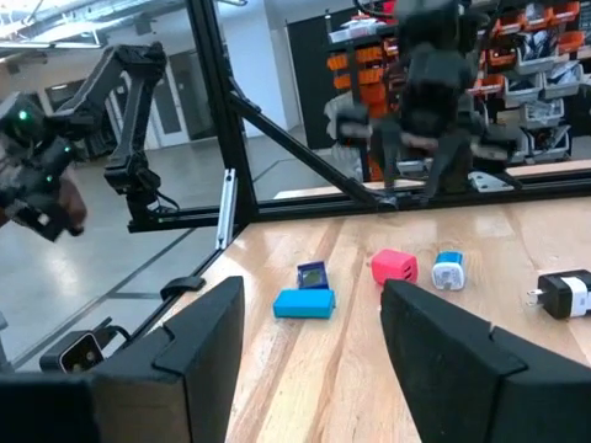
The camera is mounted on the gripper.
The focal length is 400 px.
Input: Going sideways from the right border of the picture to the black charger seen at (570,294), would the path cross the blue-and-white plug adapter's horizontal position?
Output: no
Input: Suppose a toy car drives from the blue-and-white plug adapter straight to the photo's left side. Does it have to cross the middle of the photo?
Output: yes
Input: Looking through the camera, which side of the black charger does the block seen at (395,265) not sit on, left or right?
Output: right
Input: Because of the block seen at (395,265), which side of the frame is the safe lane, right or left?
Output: left
